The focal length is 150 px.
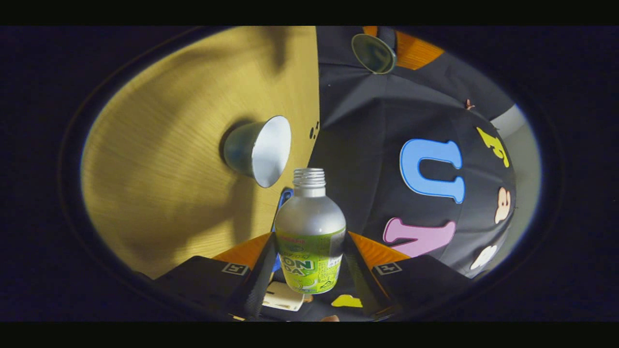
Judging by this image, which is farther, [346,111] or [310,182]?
[346,111]

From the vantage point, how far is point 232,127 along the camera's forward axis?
138 millimetres

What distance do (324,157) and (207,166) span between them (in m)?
0.485

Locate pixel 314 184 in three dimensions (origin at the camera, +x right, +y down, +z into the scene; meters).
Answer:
(0.004, -0.001, 0.122)

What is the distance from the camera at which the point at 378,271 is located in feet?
0.215

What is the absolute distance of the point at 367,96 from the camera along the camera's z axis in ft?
1.466

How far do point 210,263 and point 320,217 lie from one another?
0.095 meters

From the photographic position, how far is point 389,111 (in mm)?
442

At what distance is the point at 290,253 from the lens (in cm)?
11.4

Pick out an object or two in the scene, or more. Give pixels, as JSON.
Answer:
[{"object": "teacup", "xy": [259, 150]}, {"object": "water bottle", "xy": [310, 236]}, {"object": "wooden table", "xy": [169, 145]}]

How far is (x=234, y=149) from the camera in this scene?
12.2cm

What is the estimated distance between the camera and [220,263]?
0.223 ft

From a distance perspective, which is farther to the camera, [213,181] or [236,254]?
[213,181]

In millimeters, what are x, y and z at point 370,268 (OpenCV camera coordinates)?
(40, 62, 74)

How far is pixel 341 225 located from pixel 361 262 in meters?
0.041

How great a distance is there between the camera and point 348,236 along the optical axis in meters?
0.134

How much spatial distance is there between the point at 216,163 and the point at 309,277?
0.542 feet

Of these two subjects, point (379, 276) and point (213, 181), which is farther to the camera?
point (213, 181)
